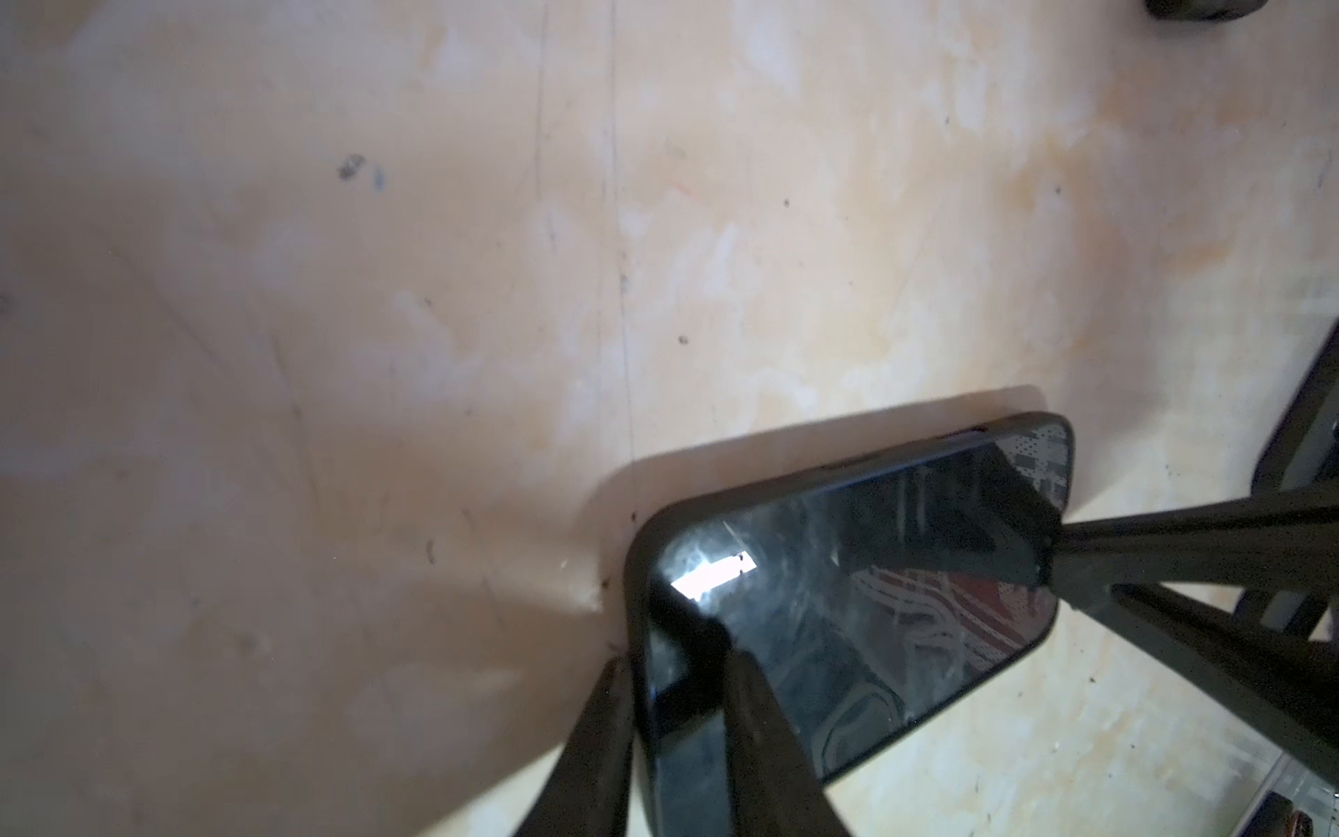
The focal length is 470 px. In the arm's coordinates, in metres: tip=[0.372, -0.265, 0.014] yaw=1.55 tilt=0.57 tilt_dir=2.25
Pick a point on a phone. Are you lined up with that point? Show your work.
Phone: at (869, 602)
Where the gripper would land: (675, 684)
Error right in the image ≈ 0.053 m
Error up in the image ≈ 0.005 m
Image right, in the arm's axes = (cos(yaw), sin(yaw)) = (cos(1.55), sin(1.55)) = (0.021, 1.000)
Image up, in the arm's axes = (-sin(yaw), cos(yaw)) = (-1.000, 0.021)
Move = error right × image right + error up × image up = 0.053 × (0.021, 1.000) + 0.005 × (-1.000, 0.021) = (-0.004, 0.053) m
Goal = tip + move = (0.372, -0.265) + (-0.004, 0.053) = (0.368, -0.212) m
Distance to move = √((-0.004)² + 0.053²) = 0.053 m
Lined up (within 0.02 m)? 0.053 ≥ 0.02, so no
